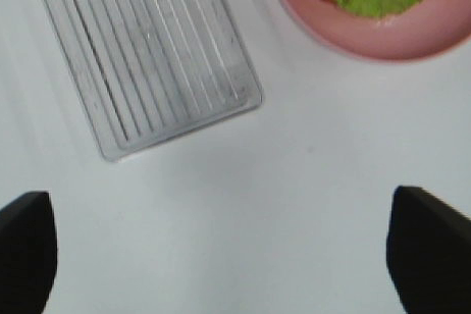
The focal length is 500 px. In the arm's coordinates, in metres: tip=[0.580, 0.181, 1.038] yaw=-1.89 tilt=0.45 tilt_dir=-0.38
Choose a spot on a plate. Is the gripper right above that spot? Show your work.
Plate: at (437, 22)
Going straight down, the gripper lands at: (202, 161)
Error right in the image ≈ 0.203 m
Error up in the image ≈ 0.123 m
Image right, in the arm's axes = (cos(yaw), sin(yaw)) = (cos(-1.89), sin(-1.89)) = (-0.314, -0.949)
Image up, in the arm's axes = (-sin(yaw), cos(yaw)) = (0.949, -0.314)
Move = error right * image right + error up * image up = 0.203 * (-0.314, -0.949) + 0.123 * (0.949, -0.314) = (0.053, -0.231) m
New position = tip + move = (0.580, 0.181) + (0.053, -0.231) = (0.633, -0.050) m
Distance to move = sqrt(0.053^2 + (-0.231)^2) = 0.237 m
Lined up (within 0.02 m)? 0.237 >= 0.02, so no
